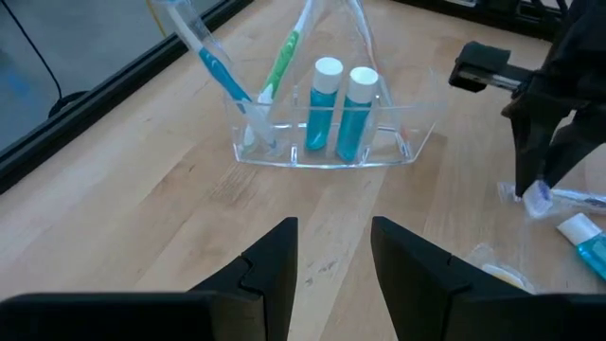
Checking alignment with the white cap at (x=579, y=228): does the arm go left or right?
Right
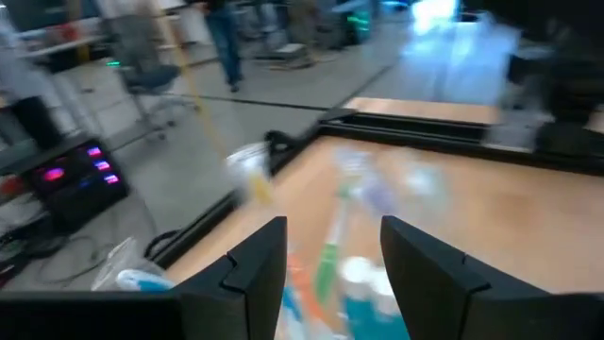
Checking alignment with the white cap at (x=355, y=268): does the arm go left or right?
Right
